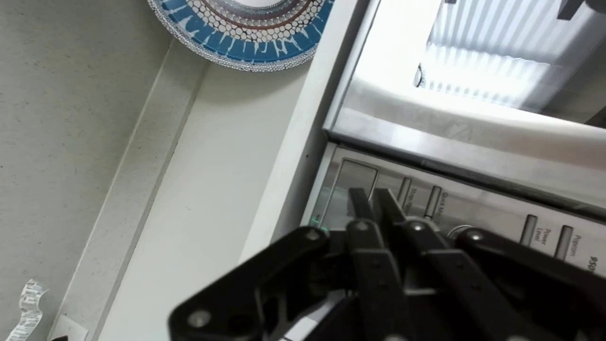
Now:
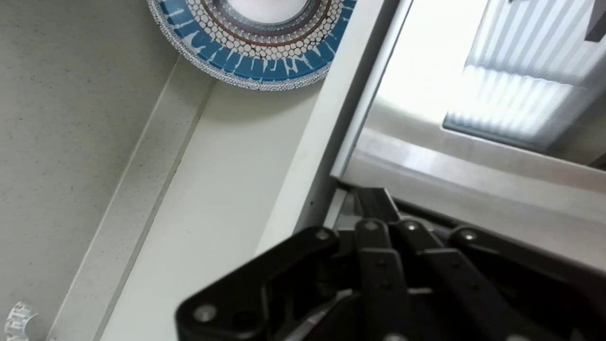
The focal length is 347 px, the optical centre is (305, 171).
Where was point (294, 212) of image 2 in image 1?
[294, 161]
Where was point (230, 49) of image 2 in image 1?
[222, 33]
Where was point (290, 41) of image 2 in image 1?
[279, 24]
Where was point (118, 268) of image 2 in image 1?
[123, 245]
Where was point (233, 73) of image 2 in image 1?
[226, 55]
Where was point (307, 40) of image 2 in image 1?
[296, 22]
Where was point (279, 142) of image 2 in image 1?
[272, 121]
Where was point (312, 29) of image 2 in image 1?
[299, 12]
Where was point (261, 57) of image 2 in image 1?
[252, 39]
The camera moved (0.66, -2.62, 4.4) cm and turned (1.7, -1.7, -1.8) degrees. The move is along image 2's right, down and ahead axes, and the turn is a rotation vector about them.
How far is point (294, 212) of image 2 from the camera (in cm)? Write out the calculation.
In image 1: (294, 161)
Lens distortion: small
Corrected for the turn = (294, 161) rotated by (-1.7, 1.7, 1.8) degrees = (304, 171)
Disparity in y = 171 - 212 = -41 px
Pixels from centre = 171 - 171 = 0 px
Depth = (focal length * move down - pixels from centre * move ahead) / disparity = (347 * (-2.62) - 0 * 4.4) / (-41) = (-909.14 - 0) / (-41) = -909.14 / (-41) = 22.2 cm
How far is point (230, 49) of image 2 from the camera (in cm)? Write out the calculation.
In image 1: (222, 33)
Lens distortion: small
Corrected for the turn = (222, 33) rotated by (-1.7, 1.7, 1.8) degrees = (238, 43)
Disparity in x = 238 - 230 = 8 px, too small to triangulate
Estimated depth: about 62.6 cm
